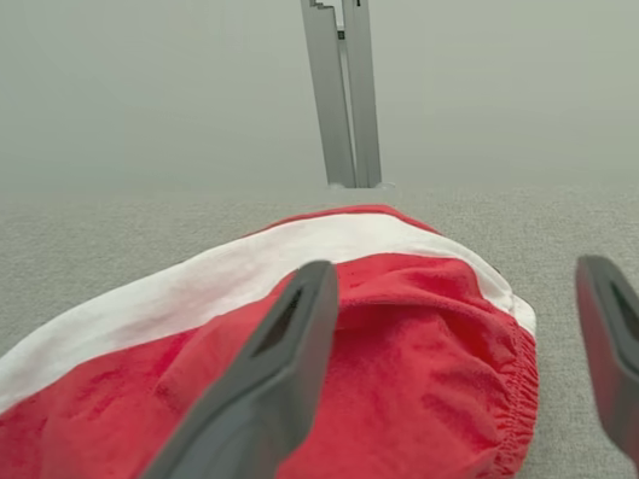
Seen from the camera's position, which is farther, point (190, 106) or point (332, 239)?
point (190, 106)

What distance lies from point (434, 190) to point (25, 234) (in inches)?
11.80

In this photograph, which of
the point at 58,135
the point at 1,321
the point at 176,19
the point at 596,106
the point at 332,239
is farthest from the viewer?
the point at 58,135

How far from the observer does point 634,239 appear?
0.36 meters

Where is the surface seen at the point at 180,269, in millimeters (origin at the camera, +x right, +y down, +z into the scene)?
(-54, 12, 255)

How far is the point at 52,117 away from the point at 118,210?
0.45 metres

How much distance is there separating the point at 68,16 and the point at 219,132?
222 mm

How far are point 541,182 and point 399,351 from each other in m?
0.62

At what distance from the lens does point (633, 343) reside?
7.8 centimetres

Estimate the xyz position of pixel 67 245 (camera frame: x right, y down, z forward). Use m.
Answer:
(-0.168, 0.004, 0.442)

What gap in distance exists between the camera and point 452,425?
0.18 meters

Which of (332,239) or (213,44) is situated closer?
(332,239)

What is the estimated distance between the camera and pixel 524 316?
0.808ft

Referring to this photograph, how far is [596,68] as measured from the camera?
0.67 meters

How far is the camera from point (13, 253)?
0.44 meters

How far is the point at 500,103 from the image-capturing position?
71.4 centimetres

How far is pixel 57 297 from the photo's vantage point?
37.9cm

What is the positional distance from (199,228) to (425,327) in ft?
0.91

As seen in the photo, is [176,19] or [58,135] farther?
[58,135]

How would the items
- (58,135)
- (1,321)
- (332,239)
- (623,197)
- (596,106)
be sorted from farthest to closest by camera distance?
(58,135) > (596,106) > (623,197) > (1,321) > (332,239)

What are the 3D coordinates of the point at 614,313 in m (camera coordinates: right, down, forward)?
(0.045, 0.011, 0.085)

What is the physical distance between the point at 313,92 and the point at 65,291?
45.8 centimetres

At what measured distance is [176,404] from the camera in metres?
0.21
